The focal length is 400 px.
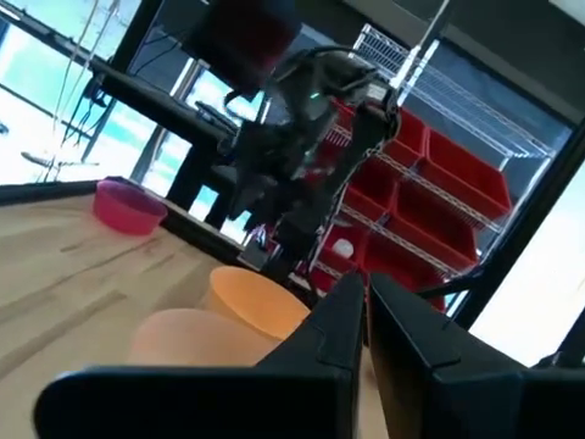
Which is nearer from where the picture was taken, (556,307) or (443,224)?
(443,224)

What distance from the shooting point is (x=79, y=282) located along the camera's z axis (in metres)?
0.468

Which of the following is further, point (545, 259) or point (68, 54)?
point (68, 54)

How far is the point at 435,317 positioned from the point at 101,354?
38.6 centimetres

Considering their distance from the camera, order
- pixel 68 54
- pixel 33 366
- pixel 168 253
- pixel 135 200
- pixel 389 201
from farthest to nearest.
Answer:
pixel 68 54, pixel 389 201, pixel 135 200, pixel 168 253, pixel 33 366

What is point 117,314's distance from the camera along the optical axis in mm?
452

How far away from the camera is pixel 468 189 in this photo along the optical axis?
232.8 cm

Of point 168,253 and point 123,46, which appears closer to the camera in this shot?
point 168,253

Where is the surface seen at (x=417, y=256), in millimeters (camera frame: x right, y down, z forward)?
(778, 231, 2403)

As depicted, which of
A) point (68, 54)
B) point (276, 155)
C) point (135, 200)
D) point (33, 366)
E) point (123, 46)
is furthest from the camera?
point (68, 54)

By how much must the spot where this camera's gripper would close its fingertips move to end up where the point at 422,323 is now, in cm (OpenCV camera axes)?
(0.7, -0.1, -3.7)

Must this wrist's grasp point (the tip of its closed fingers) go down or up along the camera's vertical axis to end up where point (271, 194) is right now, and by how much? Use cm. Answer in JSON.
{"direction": "up", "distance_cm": 5.6}

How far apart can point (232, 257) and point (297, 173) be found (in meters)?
0.289

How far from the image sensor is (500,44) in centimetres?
263.7

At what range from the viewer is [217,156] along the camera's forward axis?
1.108 meters

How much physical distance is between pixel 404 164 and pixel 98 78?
1.653 meters

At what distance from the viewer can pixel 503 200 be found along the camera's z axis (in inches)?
94.52

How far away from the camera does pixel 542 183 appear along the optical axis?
766mm

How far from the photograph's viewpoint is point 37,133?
341.0 centimetres

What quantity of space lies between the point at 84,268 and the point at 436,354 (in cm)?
52.1

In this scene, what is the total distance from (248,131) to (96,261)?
0.857 ft

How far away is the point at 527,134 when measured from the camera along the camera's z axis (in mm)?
2670

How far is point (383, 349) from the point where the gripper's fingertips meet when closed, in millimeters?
30

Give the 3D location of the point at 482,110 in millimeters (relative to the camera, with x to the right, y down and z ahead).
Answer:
(1338, -770, 2699)

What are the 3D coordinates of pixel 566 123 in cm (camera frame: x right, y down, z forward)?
(191.9, -67.2, 263.2)

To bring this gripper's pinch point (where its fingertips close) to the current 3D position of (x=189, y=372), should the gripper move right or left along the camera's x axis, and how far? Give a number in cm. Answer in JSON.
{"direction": "left", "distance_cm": 2.6}

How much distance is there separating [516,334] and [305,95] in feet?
9.906
